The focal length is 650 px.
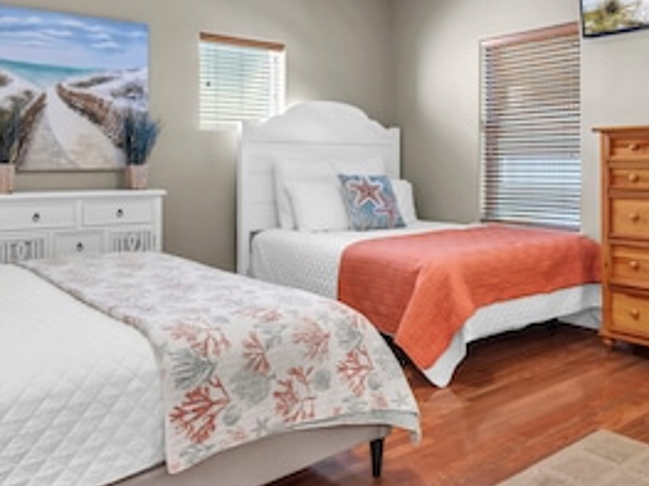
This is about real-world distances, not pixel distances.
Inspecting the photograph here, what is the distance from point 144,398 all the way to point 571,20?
3653 mm

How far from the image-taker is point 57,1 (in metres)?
3.98

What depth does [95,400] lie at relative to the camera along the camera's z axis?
1.71 m

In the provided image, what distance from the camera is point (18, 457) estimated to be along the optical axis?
1626 millimetres

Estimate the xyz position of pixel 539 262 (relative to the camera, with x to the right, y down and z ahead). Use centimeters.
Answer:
(123, 10, 360)

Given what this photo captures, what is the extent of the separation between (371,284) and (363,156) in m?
1.90

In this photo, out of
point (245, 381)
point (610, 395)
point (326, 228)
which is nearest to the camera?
point (245, 381)

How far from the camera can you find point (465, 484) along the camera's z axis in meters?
2.30

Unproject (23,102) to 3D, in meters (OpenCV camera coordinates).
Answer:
(-1.74, -0.85, 3.92)

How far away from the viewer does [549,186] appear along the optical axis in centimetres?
443

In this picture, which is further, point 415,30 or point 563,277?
point 415,30

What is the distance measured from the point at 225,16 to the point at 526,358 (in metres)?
3.09

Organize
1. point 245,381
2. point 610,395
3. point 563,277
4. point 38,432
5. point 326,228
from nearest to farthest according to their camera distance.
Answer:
point 38,432
point 245,381
point 610,395
point 563,277
point 326,228

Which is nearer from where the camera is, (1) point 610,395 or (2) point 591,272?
(1) point 610,395

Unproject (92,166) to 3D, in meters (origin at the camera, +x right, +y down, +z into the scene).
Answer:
(-1.42, -0.50, 4.16)

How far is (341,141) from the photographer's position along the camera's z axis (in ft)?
16.4

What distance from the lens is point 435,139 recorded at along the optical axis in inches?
204

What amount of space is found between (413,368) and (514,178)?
1.82 metres

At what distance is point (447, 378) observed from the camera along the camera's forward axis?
127 inches

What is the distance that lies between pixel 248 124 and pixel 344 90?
1.04m

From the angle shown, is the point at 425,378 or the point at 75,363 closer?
the point at 75,363

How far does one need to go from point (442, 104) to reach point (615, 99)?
1.50 m

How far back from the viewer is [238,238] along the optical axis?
15.5ft
